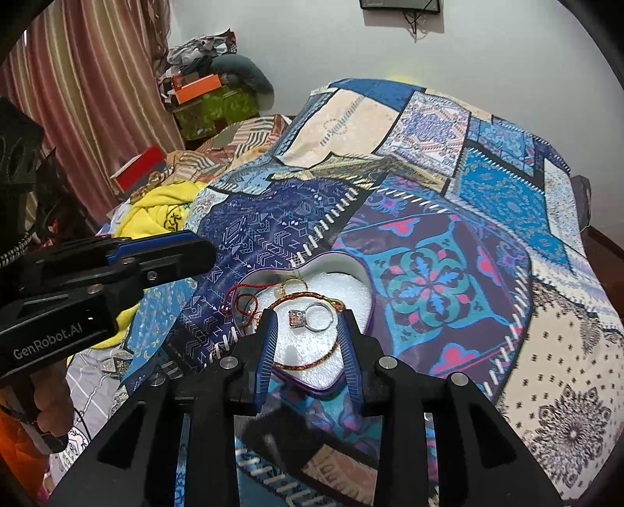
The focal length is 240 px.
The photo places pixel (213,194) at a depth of 37.4 cm.
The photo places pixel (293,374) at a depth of 13.5 cm.
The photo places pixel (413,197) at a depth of 23.5 cm.
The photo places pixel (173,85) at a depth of 112.2 cm.
